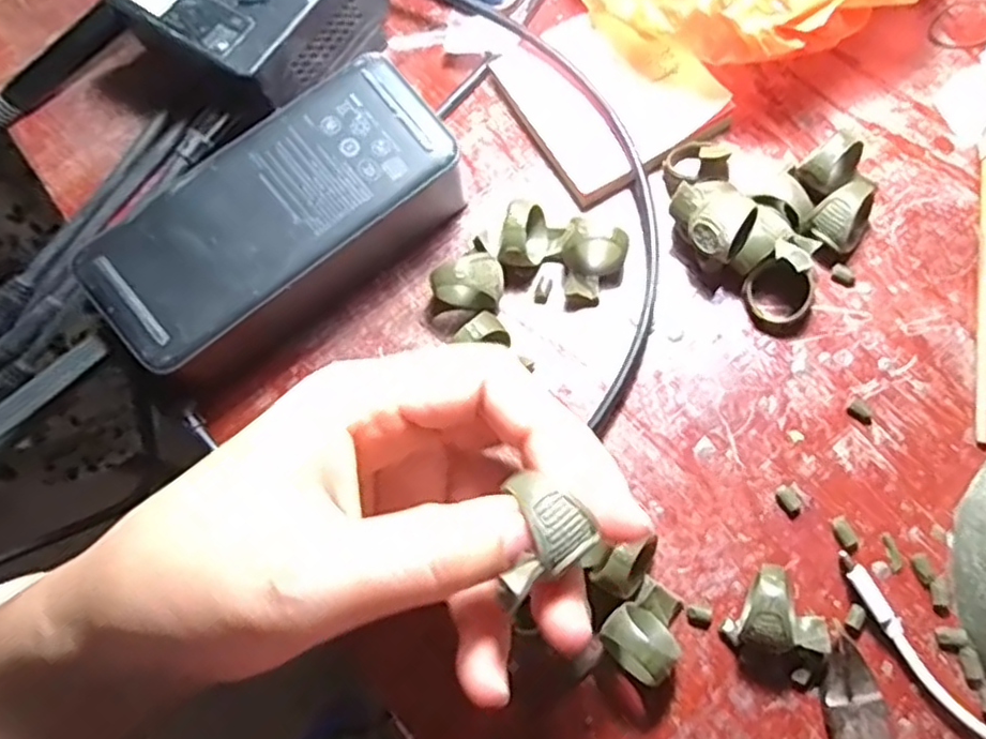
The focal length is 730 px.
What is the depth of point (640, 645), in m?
0.235
